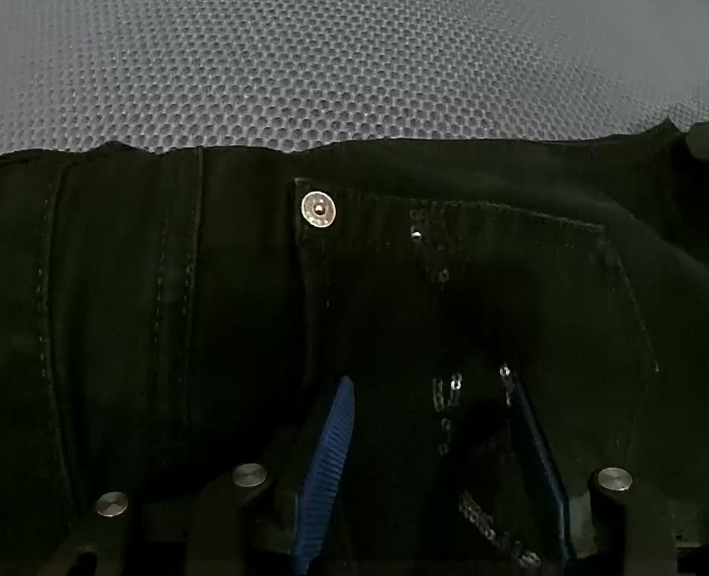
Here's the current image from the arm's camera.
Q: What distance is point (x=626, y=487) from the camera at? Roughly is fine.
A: Roughly 7 cm
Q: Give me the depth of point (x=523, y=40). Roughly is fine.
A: Roughly 22 cm
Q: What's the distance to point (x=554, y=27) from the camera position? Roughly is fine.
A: Roughly 23 cm
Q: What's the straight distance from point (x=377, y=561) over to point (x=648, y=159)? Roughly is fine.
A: Roughly 21 cm
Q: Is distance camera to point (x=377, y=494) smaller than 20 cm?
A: Yes
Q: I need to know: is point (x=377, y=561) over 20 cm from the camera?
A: No
